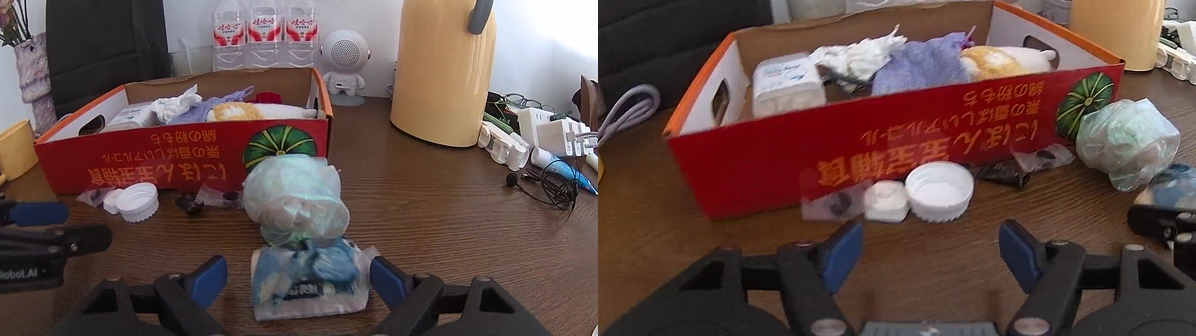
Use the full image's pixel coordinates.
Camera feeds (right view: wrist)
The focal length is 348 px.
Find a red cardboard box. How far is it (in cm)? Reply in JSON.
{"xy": [887, 146], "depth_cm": 21.0}
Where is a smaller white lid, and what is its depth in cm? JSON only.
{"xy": [887, 202], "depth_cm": 20.7}
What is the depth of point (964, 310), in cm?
15.7
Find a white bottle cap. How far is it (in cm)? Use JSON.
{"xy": [939, 190], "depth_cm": 20.8}
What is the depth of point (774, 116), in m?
0.172
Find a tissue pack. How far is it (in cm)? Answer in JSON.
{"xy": [787, 86], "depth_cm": 27.2}
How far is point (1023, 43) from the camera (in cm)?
38.0
